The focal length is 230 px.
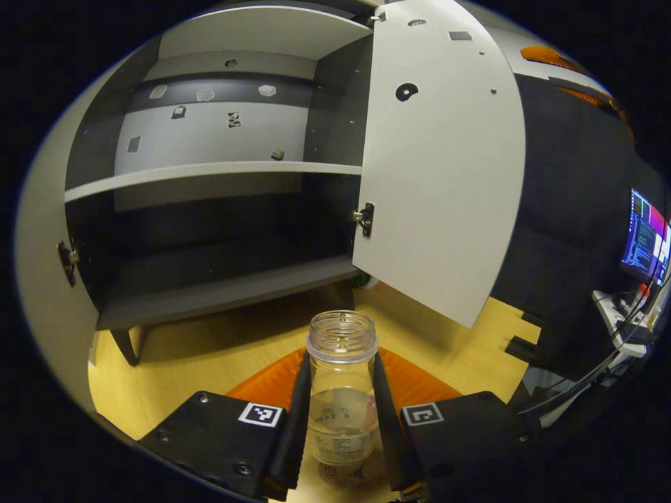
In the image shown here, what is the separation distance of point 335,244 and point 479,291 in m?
0.302

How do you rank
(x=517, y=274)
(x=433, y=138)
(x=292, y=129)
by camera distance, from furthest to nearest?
(x=517, y=274) → (x=292, y=129) → (x=433, y=138)

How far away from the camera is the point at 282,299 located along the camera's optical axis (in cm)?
48.9

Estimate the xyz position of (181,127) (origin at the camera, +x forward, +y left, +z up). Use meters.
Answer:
(0.337, 0.350, 0.318)

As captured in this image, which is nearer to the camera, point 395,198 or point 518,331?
point 395,198

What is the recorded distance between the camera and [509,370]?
28.4 cm

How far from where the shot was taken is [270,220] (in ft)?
1.763

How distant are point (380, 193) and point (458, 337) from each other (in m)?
0.371

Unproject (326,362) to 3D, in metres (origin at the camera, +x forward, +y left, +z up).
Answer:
(0.109, 0.006, -0.069)

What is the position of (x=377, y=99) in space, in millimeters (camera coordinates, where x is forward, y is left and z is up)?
(287, -68, 289)

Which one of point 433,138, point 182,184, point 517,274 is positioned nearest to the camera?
point 433,138

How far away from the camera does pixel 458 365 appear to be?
32.2cm

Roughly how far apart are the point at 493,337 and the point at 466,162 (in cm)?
43.6

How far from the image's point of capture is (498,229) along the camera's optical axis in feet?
0.654

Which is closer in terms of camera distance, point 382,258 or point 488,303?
point 382,258

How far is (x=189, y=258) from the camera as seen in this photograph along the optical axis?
1.211ft

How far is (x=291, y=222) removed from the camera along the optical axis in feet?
1.872

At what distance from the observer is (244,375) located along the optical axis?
11.33 inches

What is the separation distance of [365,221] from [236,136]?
38.5 cm

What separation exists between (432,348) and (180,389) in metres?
0.465

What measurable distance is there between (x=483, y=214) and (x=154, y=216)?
59.4 centimetres

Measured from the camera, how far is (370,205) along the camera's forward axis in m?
0.342

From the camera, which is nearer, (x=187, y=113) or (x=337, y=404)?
(x=337, y=404)
